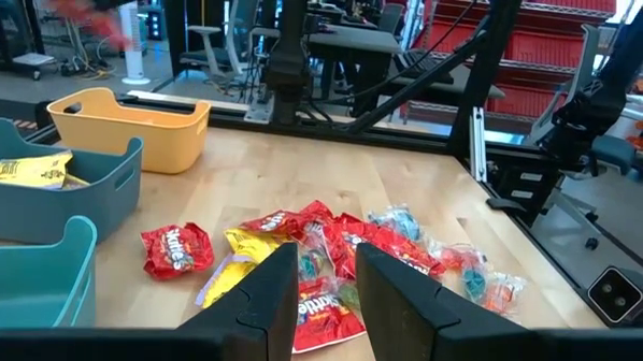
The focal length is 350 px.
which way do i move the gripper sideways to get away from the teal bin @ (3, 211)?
Right.
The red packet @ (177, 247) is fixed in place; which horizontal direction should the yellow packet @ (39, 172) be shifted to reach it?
Right.
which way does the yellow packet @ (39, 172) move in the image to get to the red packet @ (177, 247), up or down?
Down.
